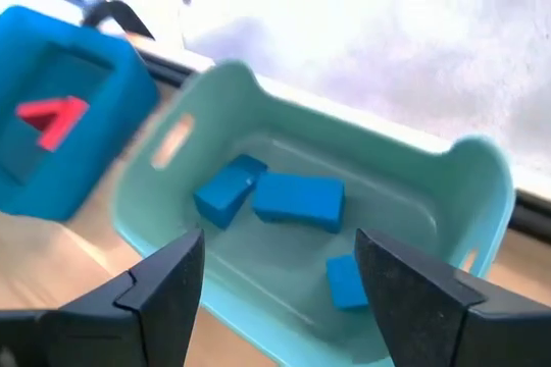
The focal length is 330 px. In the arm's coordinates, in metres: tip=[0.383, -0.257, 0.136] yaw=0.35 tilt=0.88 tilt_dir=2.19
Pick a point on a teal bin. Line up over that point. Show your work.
Teal bin: pixel (470, 173)
Going straight down, the gripper lands at: (331, 300)
Offset right in the picture ≈ 0.087 m
Offset up in the picture ≈ 0.054 m
Picture right, in the arm's axes = (cos(yaw), sin(yaw)) = (cos(0.35), sin(0.35)) = (0.939, 0.343)
Picture up, in the arm's axes = (-sin(yaw), cos(yaw)) = (-0.343, 0.939)
Move = offset right × picture right + offset up × picture up = 0.087 × (0.939, 0.343) + 0.054 × (-0.343, 0.939) = (0.063, 0.081) m
New position = tip + move = (0.383, -0.257) + (0.063, 0.081) = (0.446, -0.176) m
Distance to move = √(0.063² + 0.081²) = 0.103 m
Already lined up (within 0.02 m)? 0.103 ≥ 0.02, so no
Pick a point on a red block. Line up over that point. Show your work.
Red block: pixel (53, 117)
Going straight down, the gripper lands at: (331, 300)
Offset right in the picture ≈ -0.272 m
Offset up in the picture ≈ 0.196 m
Picture right, in the arm's axes = (cos(yaw), sin(yaw)) = (cos(0.35), sin(0.35)) = (0.939, 0.343)
Picture up, in the arm's axes = (-sin(yaw), cos(yaw)) = (-0.343, 0.939)
Move = offset right × picture right + offset up × picture up = -0.272 × (0.939, 0.343) + 0.196 × (-0.343, 0.939) = (-0.323, 0.091) m
New position = tip + move = (0.383, -0.257) + (-0.323, 0.091) = (0.060, -0.166) m
Distance to move = √((-0.323)² + 0.091²) = 0.336 m
Already lined up (within 0.02 m)? 0.336 ≥ 0.02, so no
